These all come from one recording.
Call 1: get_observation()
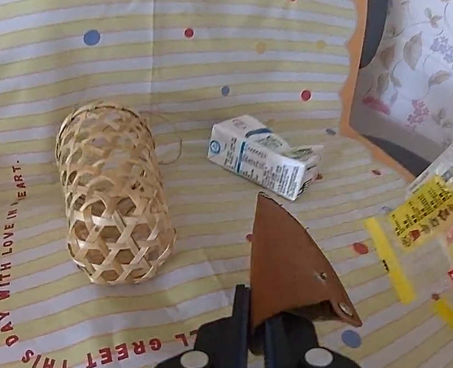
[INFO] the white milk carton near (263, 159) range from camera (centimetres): 31.7
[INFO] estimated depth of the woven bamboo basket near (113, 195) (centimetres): 17.6
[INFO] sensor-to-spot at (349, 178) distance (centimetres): 36.8
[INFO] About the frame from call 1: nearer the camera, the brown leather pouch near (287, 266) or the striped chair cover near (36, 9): brown leather pouch
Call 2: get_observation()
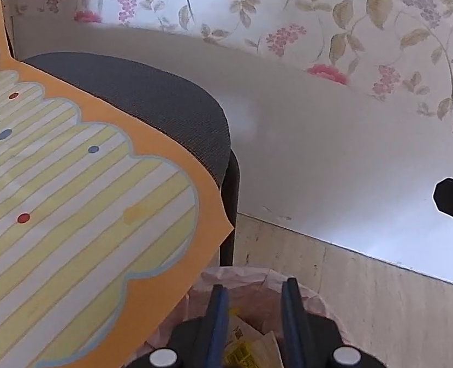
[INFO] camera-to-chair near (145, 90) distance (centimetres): 31.3
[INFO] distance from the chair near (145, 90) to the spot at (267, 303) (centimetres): 30.2
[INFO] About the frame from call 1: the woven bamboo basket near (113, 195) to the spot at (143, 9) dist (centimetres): 19.4
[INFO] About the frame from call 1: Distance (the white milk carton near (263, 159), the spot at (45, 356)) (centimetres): 24.6
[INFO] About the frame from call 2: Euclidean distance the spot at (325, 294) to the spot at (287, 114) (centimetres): 41.5
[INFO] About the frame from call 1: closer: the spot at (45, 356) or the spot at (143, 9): spot at (45, 356)
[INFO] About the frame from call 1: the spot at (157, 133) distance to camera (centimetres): 35.9
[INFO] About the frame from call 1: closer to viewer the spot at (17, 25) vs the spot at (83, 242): spot at (83, 242)
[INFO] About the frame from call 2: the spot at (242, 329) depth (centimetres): 46.1
